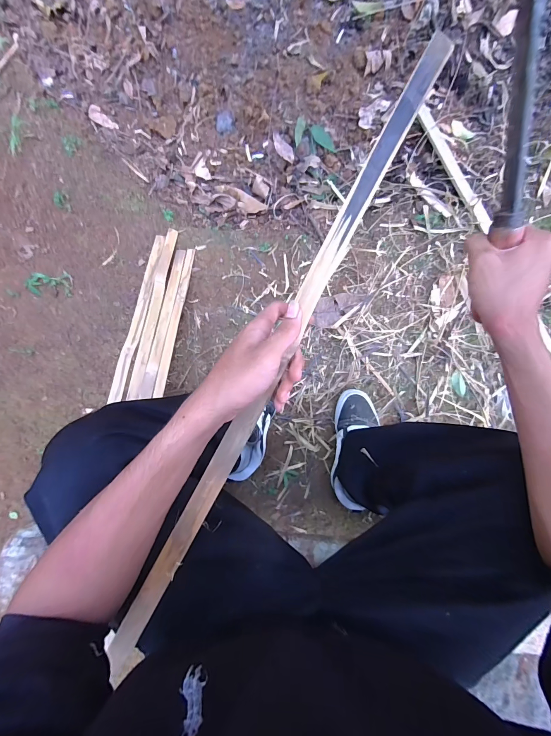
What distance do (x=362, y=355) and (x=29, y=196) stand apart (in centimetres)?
95.3

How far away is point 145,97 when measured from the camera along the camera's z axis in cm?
91.6

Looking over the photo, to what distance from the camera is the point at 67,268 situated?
0.80 metres

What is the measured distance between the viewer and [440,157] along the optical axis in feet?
2.64

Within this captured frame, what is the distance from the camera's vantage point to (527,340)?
30.2 cm

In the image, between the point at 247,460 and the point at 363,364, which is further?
the point at 363,364

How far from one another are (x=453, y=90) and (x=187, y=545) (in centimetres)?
119.2

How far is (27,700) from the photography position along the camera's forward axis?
0.596ft

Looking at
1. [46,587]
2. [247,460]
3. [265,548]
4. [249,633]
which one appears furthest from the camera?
[247,460]

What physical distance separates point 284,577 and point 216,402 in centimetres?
30.4

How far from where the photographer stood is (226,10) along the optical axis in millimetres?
819

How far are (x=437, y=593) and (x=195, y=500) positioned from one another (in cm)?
30.0

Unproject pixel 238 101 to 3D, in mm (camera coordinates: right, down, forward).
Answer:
(-101, -728, 856)

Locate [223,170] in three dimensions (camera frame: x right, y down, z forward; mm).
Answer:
(-148, -561, 893)

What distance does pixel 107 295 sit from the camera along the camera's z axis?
81.2cm

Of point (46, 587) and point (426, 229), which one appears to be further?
point (426, 229)

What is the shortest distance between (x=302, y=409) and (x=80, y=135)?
38.16 inches

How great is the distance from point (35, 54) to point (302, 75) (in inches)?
30.14

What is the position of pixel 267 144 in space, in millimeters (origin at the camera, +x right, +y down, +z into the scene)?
(-23, -606, 850)

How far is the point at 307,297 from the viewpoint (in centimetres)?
31.2

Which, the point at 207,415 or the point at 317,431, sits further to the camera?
the point at 317,431

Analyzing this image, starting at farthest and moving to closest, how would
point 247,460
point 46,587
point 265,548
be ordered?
point 247,460
point 265,548
point 46,587

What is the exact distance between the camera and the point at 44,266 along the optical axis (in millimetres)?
800
